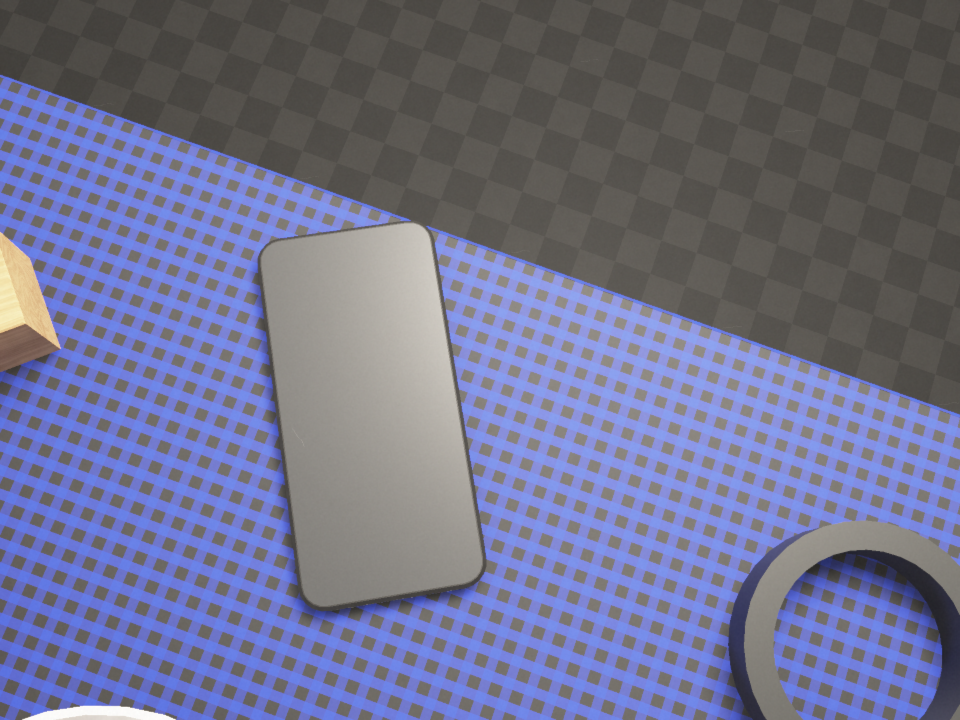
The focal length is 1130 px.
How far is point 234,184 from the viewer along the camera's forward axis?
1.608 ft

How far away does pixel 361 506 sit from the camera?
45.2cm

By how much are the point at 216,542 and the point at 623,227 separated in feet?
3.542

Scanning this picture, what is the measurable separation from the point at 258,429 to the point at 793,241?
1136mm

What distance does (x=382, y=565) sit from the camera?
1.467ft

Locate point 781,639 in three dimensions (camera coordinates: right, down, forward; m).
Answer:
(0.122, 0.113, 0.455)

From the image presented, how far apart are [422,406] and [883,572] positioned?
0.660ft

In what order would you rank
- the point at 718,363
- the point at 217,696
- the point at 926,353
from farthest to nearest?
1. the point at 926,353
2. the point at 718,363
3. the point at 217,696

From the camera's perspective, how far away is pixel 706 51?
1527 mm

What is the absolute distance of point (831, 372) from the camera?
48.1 cm

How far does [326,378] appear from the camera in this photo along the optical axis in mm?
464

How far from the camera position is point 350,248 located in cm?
47.7

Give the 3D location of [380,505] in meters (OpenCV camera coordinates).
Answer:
(-0.040, 0.058, 0.453)

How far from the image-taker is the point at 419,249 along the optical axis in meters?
0.478

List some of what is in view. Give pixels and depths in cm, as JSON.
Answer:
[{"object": "phone", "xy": [369, 416], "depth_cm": 46.1}]

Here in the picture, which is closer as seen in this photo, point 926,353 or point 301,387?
point 301,387

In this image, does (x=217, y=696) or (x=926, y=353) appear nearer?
(x=217, y=696)

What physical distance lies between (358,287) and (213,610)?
0.144 meters
